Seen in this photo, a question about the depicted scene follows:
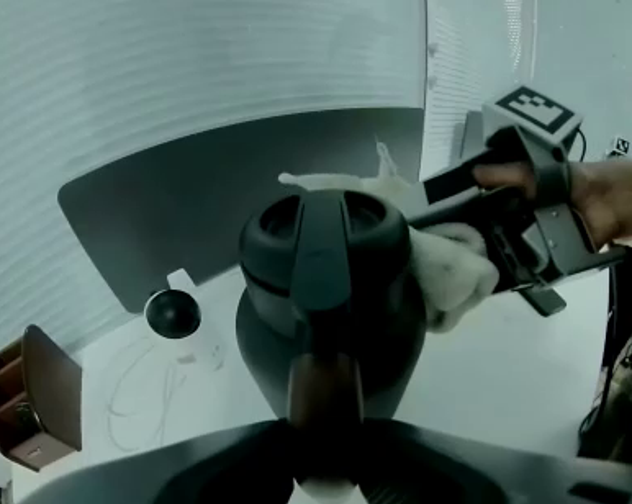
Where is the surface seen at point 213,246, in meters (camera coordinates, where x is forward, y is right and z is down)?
(0.437, -0.186, -0.014)

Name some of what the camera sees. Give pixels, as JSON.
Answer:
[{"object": "lid", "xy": [323, 233]}]

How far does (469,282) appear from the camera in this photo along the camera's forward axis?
13.0 centimetres

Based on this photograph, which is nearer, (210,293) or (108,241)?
(108,241)

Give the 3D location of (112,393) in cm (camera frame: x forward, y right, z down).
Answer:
(27.0, -31.1, 19.6)

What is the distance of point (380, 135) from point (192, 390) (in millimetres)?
633

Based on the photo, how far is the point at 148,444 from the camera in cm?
21.3

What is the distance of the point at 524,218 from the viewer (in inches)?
5.86

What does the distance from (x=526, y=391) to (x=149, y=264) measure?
585 mm

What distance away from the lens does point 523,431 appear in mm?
181

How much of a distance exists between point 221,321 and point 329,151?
1.280 ft

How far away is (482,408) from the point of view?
0.215m

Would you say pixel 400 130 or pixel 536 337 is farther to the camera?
pixel 400 130

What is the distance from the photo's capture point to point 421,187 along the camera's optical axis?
0.566ft

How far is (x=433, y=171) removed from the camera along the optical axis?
0.816 metres

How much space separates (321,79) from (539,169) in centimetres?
48.2

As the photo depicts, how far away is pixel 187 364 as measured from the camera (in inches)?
10.69
